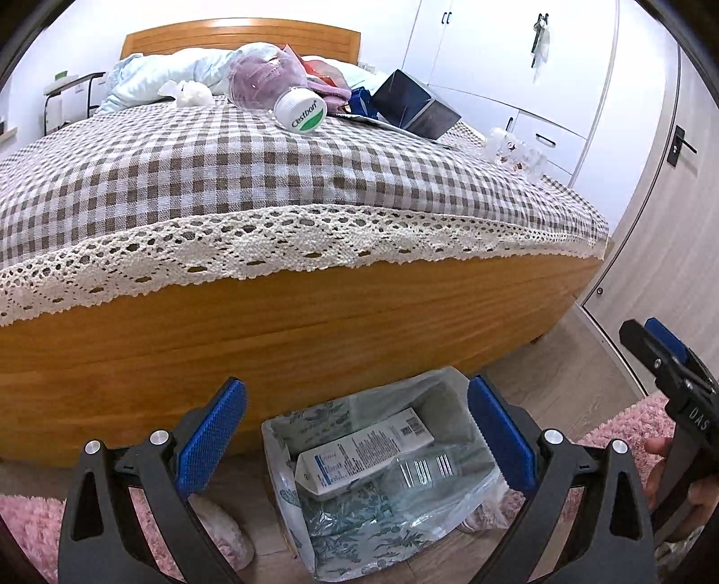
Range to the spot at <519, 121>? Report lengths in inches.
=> 40.3
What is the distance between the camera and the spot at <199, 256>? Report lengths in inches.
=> 4.7
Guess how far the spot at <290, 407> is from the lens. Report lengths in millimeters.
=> 273
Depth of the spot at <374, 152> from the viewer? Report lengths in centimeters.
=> 15.4
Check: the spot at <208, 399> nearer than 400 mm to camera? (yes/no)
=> yes
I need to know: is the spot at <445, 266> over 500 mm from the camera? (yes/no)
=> no
